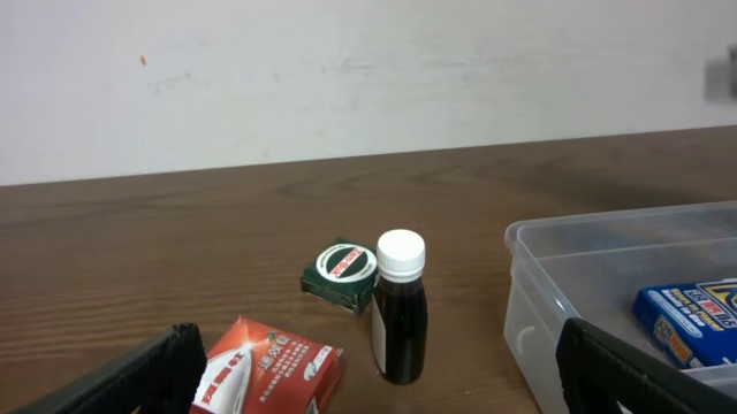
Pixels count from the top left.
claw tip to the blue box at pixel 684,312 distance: 0.295 m.
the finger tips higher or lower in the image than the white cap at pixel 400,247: Lower.
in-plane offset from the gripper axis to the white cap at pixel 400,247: 0.018 m right / 0.049 m down.
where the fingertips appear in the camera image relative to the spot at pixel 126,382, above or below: Above.
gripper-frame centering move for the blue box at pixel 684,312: 0.232 m right / 0.117 m down.
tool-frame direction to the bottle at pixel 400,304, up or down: Down.
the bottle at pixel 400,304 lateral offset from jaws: 0.019 m right.
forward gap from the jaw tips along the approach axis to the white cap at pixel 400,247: 0.122 m.
